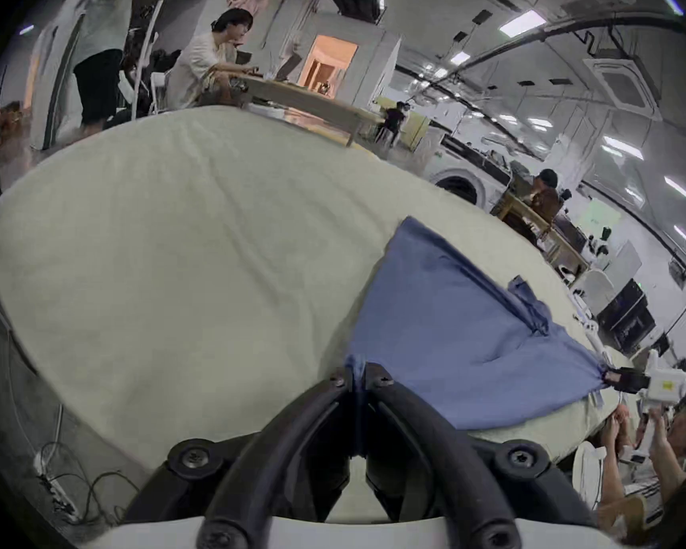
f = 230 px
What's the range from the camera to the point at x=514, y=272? 56.0 cm
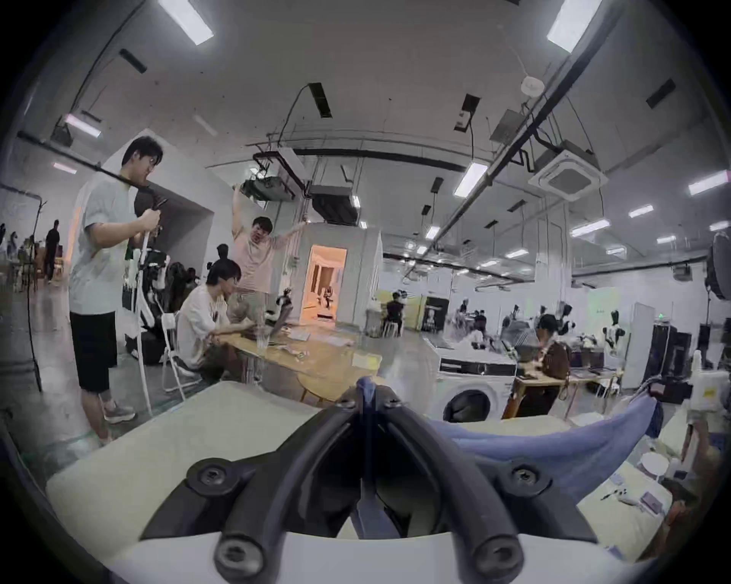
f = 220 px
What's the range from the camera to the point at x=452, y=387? 123.8 cm
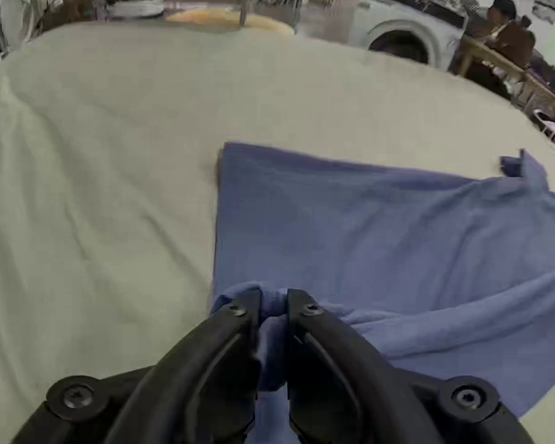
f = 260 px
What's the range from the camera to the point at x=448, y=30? 79.8 cm
